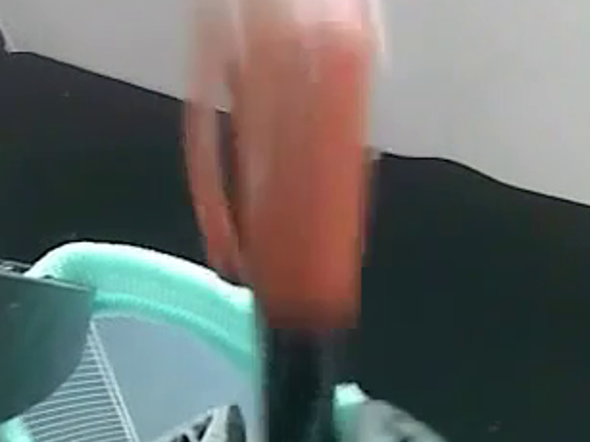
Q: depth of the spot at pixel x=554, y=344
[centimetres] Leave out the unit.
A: 41.5
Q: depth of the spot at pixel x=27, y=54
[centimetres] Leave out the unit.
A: 54.8
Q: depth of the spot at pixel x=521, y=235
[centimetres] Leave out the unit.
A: 42.6
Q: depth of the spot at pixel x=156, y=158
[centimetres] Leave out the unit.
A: 48.1
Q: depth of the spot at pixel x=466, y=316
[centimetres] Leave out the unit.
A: 42.7
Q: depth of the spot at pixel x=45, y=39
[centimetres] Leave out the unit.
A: 52.2
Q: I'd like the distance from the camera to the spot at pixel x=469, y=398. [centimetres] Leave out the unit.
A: 40.5
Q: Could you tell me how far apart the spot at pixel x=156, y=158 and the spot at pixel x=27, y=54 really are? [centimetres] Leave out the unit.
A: 13.1
